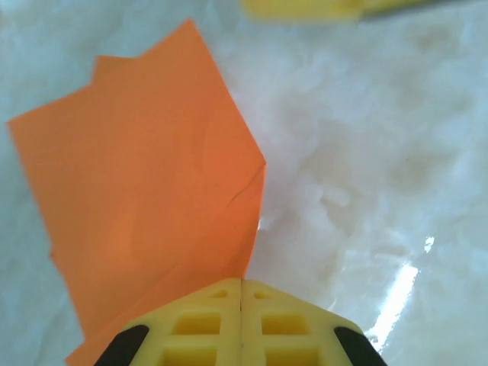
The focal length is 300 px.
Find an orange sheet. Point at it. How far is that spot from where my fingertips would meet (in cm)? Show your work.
Where the fingertips would meet: at (241, 295), depth ≈ 9.4 cm
Orange sheet: at (142, 163), depth ≈ 12.7 cm
Forward = object depth − fingertip depth = 12.7 − 9.4 = 3.3 cm
Right of the fingertips ≈ -4.2 cm
Down from the fingertips ≈ -4.4 cm
Distance = √(forward² + right² + down²) = √(3.3² + (-4.2)² + (-4.4)²) = 6.9 cm
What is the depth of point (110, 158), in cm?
12.7
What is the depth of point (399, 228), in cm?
12.7
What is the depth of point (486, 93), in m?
0.142
